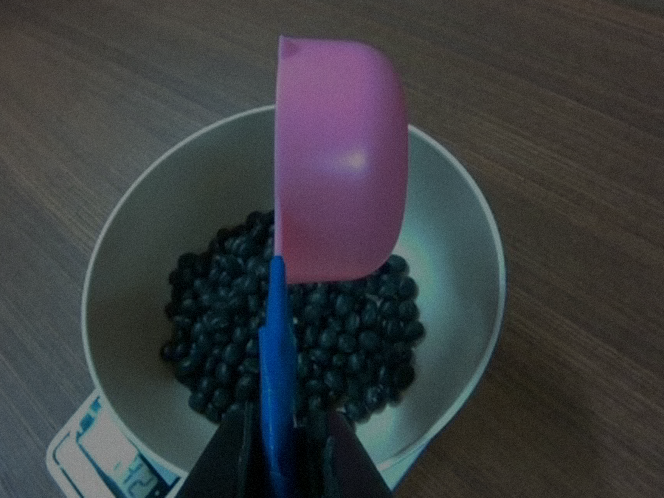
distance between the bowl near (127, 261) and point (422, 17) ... 11.8in
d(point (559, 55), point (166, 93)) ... 11.5in
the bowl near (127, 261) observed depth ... 8.9in
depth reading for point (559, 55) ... 14.2in
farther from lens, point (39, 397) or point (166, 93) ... Point (166, 93)
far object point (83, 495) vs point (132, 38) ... Point (132, 38)
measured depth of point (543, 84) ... 13.8in
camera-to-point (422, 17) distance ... 15.6in
